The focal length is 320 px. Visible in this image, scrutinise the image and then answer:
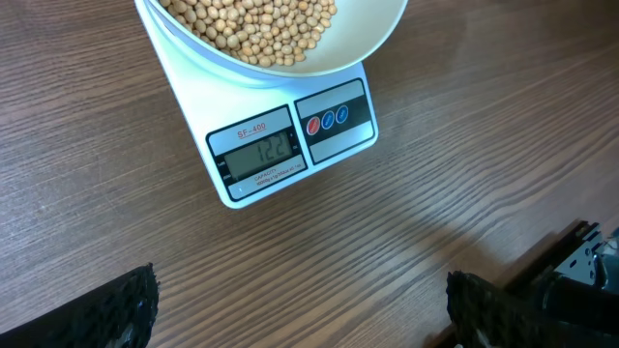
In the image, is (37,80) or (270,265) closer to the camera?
(37,80)

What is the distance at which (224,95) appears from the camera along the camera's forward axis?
0.727ft

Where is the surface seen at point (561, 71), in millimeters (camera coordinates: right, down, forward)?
(343, -142, 424)

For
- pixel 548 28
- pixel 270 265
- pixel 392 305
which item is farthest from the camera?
pixel 548 28

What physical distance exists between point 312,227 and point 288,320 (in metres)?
0.086

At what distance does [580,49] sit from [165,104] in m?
0.546

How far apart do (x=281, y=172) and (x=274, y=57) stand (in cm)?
8.8

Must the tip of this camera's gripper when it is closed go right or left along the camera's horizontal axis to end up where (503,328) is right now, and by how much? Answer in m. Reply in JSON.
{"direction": "right", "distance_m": 0.047}

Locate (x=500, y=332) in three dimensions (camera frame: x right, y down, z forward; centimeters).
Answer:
(4.6, 3.8, 7.5)

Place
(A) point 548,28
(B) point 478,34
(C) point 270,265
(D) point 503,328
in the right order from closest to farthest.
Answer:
(D) point 503,328 → (C) point 270,265 → (B) point 478,34 → (A) point 548,28

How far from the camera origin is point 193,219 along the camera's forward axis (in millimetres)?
242

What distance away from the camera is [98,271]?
218mm

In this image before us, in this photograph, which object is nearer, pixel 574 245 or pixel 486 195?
pixel 486 195

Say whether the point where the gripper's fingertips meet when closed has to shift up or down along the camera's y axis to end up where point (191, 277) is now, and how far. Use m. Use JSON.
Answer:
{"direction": "down", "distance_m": 0.047}

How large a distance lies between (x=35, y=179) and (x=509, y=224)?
47.8 cm

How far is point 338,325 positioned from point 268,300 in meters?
0.080

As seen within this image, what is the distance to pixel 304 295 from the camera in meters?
0.286

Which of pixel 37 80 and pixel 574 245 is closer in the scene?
pixel 37 80

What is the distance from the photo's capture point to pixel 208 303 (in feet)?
0.823

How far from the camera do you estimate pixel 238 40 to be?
0.195 meters

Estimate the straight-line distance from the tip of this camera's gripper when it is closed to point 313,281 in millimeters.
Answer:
204

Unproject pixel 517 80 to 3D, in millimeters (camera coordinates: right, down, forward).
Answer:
(259, -117, 388)

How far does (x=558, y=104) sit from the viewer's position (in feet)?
1.396

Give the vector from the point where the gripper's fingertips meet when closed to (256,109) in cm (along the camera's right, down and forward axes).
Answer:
(-3.9, -8.2, 13.9)

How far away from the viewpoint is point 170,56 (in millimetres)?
202

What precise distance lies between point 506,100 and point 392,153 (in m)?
0.185

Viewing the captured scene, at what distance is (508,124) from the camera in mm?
385
